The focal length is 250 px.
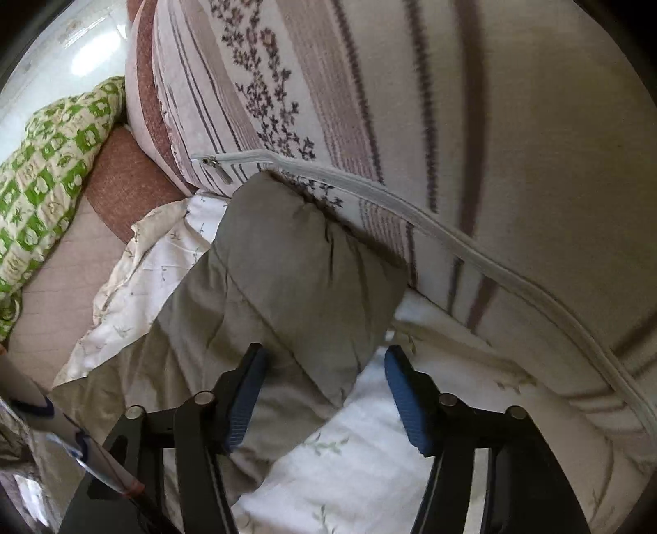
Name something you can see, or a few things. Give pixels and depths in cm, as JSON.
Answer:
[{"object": "sleeve cuff", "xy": [304, 279], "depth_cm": 12.6}]

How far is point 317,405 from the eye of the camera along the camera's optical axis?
4.66 inches

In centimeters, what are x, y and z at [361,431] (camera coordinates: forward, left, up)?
(12.6, -2.1, -8.4)

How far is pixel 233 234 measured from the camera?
0.149 metres

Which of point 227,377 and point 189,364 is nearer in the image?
point 227,377

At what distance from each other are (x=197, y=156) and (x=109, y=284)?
0.790ft

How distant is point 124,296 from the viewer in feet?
0.851

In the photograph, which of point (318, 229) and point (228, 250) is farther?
point (228, 250)

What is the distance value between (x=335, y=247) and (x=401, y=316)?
0.054m

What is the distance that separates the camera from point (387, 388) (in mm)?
131

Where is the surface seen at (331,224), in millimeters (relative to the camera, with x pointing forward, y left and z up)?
(130, -4, 31)

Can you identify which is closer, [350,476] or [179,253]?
[350,476]

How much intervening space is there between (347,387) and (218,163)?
19.2cm

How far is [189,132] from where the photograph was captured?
17.5cm

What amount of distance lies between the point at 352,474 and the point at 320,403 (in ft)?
0.172

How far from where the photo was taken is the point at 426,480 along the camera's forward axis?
0.100 metres

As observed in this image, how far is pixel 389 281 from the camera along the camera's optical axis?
12.3 cm

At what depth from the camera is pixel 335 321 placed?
121mm
